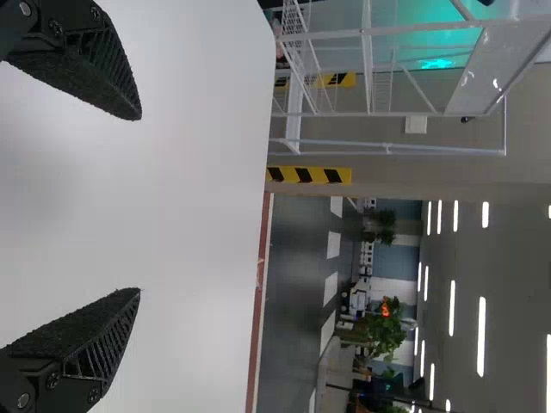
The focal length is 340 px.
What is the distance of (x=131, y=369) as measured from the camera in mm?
300

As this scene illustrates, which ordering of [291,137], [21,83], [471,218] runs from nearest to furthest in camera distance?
[21,83] → [291,137] → [471,218]

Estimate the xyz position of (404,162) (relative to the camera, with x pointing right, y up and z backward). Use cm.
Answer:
(76.6, 24.3, -200.0)

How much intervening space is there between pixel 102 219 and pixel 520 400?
5.441 meters

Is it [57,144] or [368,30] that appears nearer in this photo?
[57,144]

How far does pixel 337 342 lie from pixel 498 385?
3795mm

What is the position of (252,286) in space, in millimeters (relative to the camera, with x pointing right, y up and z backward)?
(-37, -140, -563)

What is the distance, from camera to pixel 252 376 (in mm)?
2963

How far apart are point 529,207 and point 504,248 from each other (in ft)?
3.307

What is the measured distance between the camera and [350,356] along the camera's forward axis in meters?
9.134

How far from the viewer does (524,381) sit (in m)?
3.946

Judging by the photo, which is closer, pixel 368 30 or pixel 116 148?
pixel 116 148

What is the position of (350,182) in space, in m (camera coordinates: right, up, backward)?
(0.475, 0.128, -2.119)

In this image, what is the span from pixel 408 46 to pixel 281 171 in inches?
41.15

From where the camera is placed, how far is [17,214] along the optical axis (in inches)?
7.82

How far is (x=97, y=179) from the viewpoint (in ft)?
0.834

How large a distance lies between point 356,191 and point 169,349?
2.259 metres

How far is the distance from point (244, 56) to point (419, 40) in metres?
1.870

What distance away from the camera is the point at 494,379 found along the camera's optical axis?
16.077 ft

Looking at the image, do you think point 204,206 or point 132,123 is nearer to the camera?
point 132,123

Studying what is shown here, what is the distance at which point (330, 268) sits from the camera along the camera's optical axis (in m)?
7.078

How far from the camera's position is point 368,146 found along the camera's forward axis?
2.055m

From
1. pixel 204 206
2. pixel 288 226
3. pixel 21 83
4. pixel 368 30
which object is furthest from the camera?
pixel 288 226
